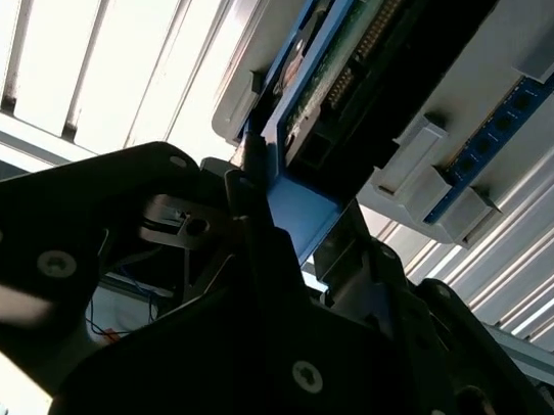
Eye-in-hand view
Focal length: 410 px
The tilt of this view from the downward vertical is 33 degrees.
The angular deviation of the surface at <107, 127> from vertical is 90 degrees.
